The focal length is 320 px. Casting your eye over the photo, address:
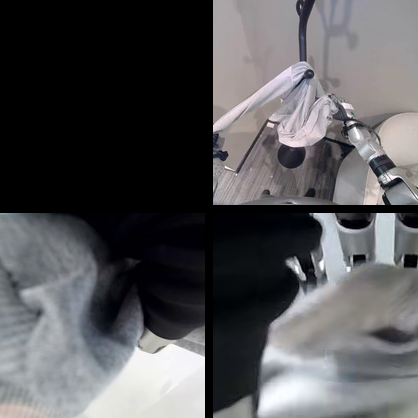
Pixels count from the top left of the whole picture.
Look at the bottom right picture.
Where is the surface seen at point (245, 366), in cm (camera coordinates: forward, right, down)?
(8.5, -1.8, 1.3)

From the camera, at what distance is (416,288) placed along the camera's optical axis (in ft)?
0.415

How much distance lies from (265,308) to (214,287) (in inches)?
0.43

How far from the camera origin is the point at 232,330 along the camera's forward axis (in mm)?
73

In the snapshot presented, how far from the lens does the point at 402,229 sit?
14.3 cm

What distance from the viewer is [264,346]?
8.7 cm

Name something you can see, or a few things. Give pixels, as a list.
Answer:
- garment (359, 319)

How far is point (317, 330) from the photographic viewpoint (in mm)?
125

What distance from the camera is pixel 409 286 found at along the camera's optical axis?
0.414 ft

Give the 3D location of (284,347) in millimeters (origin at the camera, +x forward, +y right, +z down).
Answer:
(129, -12, 13)

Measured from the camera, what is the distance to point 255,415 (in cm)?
12.0

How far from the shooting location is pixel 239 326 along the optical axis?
0.073 meters
